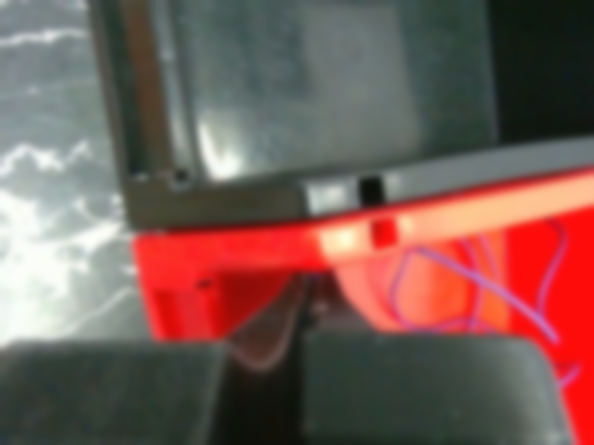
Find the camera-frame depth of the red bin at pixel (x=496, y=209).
0.100 m

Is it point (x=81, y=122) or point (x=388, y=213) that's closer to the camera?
Point (x=388, y=213)

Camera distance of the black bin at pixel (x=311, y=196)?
0.089 m

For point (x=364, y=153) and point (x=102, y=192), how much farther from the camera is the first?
0.026 m

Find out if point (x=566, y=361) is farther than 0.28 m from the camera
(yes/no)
No

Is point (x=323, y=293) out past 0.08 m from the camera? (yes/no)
Yes

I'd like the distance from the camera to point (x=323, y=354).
0.032 m

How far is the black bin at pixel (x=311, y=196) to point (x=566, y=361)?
0.158 m

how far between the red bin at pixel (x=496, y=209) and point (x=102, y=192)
0.129 m

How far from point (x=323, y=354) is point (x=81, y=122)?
0.143 m

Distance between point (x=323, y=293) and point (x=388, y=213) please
0.030 m

